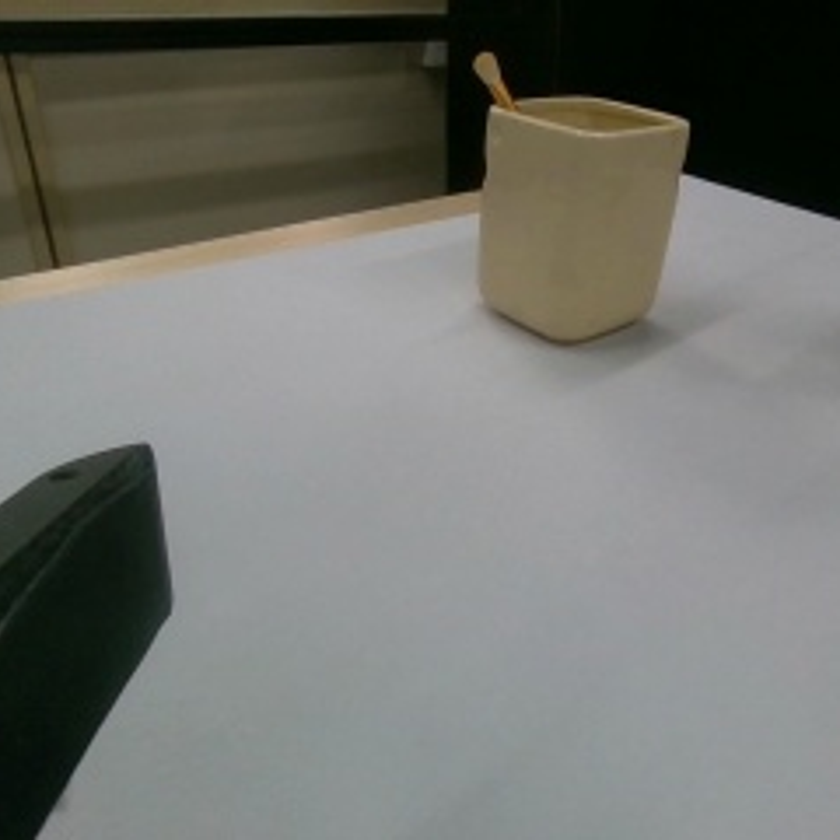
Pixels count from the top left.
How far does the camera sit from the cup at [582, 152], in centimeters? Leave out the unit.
35.0
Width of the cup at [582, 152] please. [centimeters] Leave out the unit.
9.7
